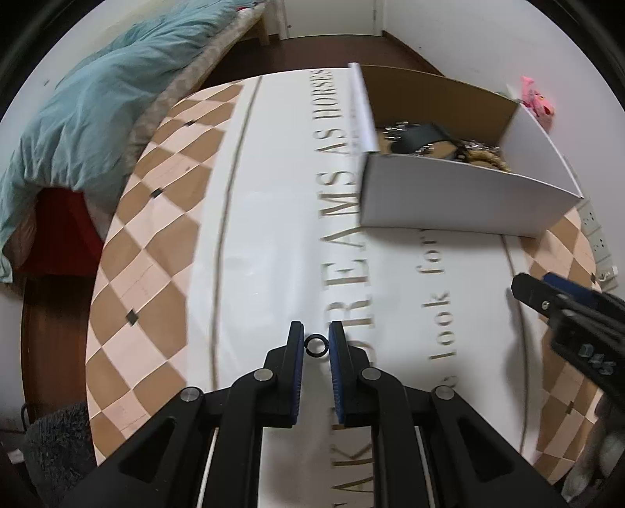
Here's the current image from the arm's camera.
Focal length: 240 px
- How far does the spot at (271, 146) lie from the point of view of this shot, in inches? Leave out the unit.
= 8
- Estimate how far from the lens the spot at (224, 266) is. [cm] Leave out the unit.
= 16
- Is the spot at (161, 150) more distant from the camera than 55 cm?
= No
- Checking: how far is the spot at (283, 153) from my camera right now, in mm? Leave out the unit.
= 197
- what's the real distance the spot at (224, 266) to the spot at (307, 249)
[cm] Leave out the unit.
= 6
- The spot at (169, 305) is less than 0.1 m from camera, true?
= No
